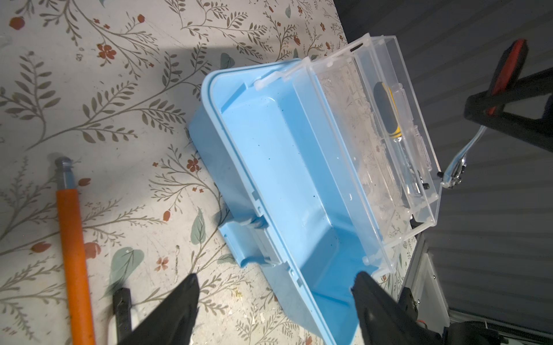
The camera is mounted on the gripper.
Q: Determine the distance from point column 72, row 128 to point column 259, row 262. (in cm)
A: 18.2cm.
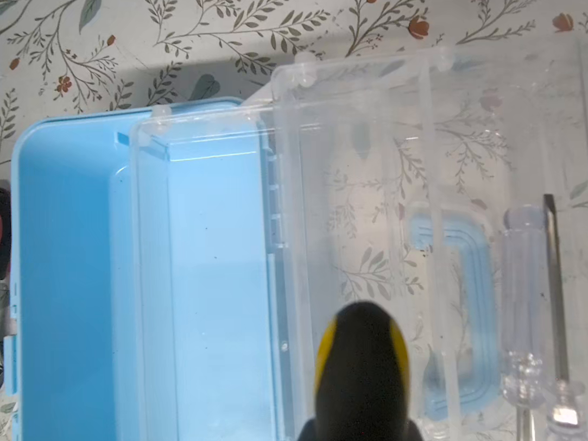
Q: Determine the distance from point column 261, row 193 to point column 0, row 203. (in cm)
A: 20.9cm.
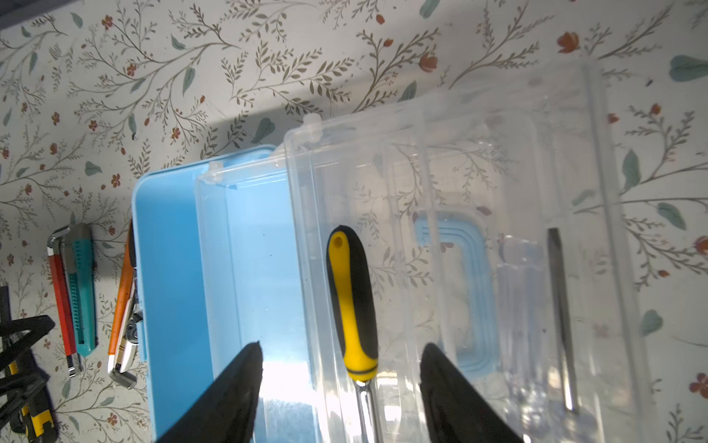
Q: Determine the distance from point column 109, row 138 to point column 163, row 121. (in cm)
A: 9.1cm.
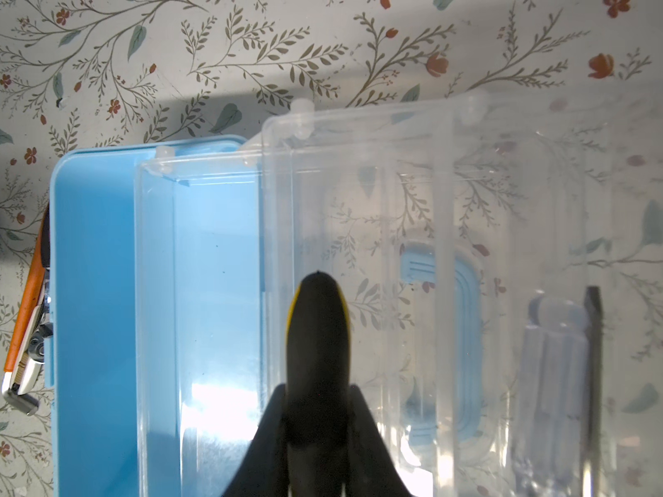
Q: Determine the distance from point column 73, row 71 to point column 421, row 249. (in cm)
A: 36.2cm.
